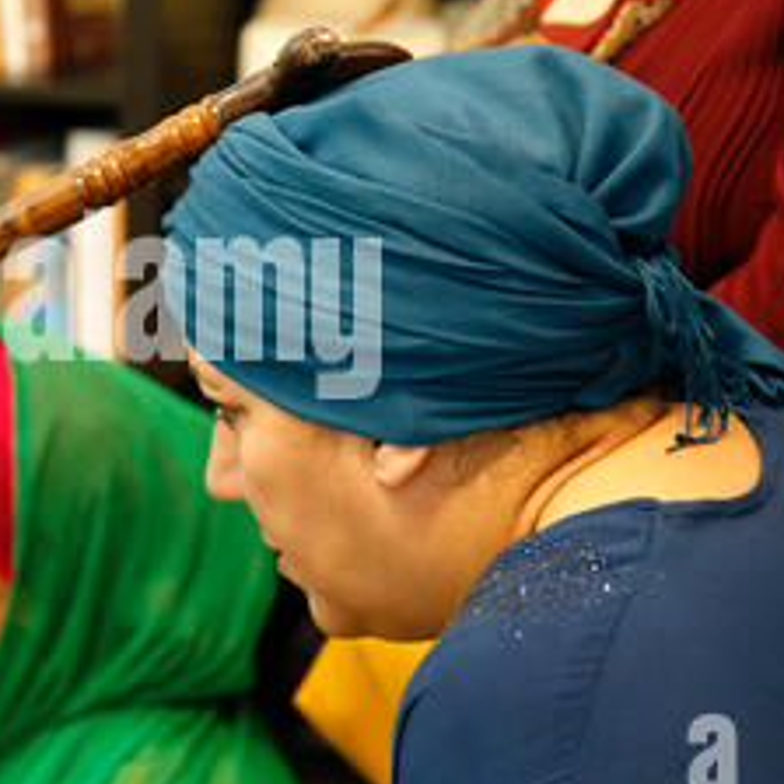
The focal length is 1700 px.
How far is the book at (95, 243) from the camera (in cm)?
215.0
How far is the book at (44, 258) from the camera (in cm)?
218.0
